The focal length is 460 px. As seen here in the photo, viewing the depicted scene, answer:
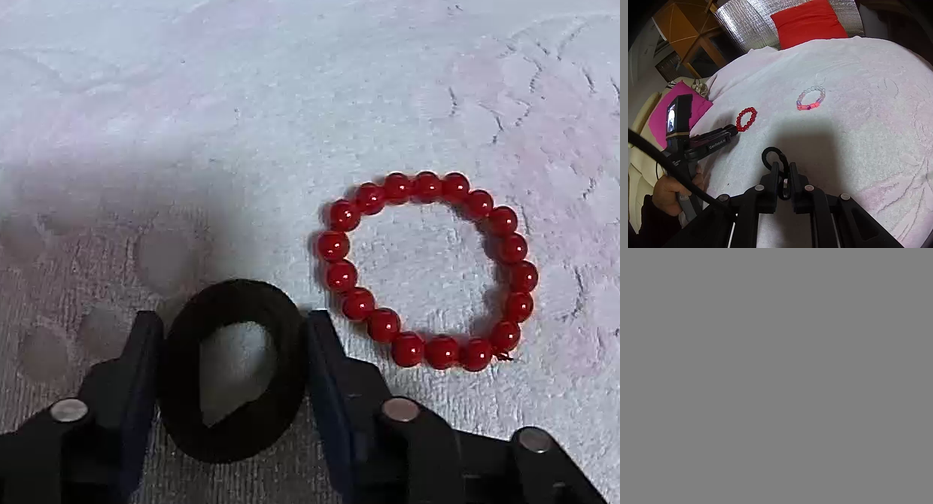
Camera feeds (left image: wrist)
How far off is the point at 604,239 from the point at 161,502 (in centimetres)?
15.1

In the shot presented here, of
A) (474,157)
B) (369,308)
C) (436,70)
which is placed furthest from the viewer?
(436,70)

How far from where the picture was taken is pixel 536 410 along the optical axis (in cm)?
10.9

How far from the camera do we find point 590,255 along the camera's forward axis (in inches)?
5.10

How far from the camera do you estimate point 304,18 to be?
0.615 feet

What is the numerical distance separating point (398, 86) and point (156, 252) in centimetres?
10.5

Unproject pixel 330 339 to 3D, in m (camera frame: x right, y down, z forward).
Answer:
(0.005, 0.020, 0.107)

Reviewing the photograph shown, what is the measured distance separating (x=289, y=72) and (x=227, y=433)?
0.129 m

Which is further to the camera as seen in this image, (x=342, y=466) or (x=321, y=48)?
(x=321, y=48)

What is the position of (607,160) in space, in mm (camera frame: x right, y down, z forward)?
(115, -30, 148)

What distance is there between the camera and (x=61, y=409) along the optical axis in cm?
7.3

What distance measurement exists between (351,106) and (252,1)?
0.294ft

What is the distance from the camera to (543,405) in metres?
0.109

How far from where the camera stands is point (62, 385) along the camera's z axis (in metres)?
0.108

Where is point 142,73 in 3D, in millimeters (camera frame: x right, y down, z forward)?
(-67, -73, 170)

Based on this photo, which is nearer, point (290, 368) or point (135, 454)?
point (135, 454)

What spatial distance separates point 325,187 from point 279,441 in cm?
7.5

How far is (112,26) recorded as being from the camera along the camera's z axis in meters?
0.194

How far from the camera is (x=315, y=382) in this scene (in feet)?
0.335

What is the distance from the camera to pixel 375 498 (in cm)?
7.1

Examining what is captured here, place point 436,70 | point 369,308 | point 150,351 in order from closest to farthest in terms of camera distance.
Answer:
point 150,351 → point 369,308 → point 436,70

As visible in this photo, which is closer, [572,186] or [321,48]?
[572,186]

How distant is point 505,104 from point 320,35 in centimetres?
8.2
